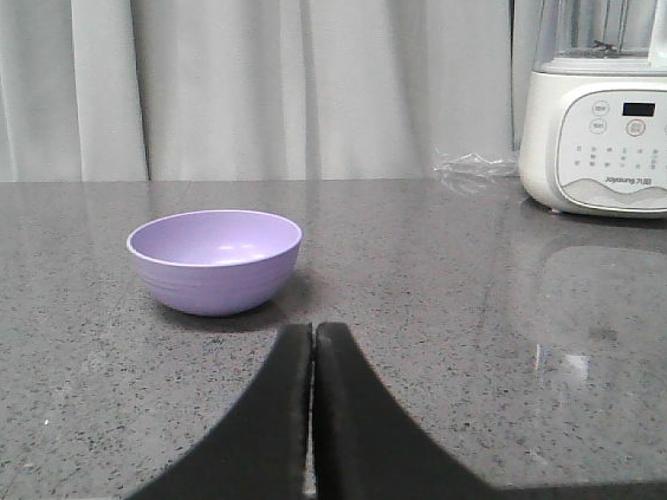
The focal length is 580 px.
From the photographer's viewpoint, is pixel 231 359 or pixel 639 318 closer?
pixel 231 359

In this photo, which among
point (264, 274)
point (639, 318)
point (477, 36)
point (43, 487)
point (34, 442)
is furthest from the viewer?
point (477, 36)

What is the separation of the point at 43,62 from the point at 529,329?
0.73 meters

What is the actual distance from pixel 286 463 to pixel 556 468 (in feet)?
0.90

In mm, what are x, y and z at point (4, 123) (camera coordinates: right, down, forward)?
(-475, -183, 835)

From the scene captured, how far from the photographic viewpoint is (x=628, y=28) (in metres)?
0.69

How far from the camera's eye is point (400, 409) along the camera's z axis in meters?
0.09

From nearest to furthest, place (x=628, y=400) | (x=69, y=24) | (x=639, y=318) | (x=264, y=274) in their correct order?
(x=628, y=400)
(x=264, y=274)
(x=639, y=318)
(x=69, y=24)

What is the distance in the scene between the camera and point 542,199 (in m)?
0.72

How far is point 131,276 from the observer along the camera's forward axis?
52.6cm

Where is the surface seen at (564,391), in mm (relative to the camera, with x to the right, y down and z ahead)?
(139, 85, 368)

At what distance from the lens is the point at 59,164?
0.85 meters

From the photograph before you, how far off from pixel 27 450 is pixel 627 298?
44.5 cm

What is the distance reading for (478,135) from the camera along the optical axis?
0.91 m

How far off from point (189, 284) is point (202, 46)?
541 millimetres

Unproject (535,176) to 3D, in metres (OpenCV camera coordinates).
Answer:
(0.240, -0.088, 0.711)

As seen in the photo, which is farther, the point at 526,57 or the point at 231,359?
the point at 526,57

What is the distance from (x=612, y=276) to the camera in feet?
1.78

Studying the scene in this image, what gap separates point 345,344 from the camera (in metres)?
0.11

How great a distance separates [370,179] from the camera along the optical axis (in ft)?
2.94

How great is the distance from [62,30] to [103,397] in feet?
2.10

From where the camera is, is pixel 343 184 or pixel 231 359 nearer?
pixel 231 359

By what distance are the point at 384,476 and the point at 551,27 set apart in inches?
32.17
